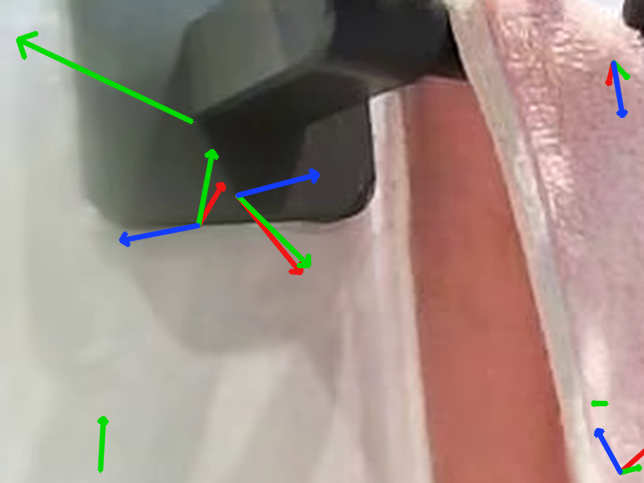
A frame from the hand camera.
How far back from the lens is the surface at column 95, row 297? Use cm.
Around 19.8 centimeters.
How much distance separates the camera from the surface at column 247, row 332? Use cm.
21.4 centimeters, roughly.
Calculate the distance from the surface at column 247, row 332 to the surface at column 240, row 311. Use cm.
Around 0.6 centimeters, point to point.
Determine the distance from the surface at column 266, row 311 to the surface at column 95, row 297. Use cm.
Estimated: 4.3 centimeters.
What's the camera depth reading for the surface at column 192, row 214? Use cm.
The surface at column 192, row 214 sits about 20.3 centimeters away.
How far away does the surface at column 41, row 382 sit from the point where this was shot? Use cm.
Roughly 19.3 centimeters from the viewpoint.
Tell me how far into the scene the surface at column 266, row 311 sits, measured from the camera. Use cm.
It's 21.7 centimeters away.
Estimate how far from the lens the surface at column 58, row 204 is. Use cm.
19.4 centimeters, roughly.
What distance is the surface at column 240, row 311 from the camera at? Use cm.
The depth is 21.3 centimeters.
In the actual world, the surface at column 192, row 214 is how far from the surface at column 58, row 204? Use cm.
They're about 3.0 centimeters apart.
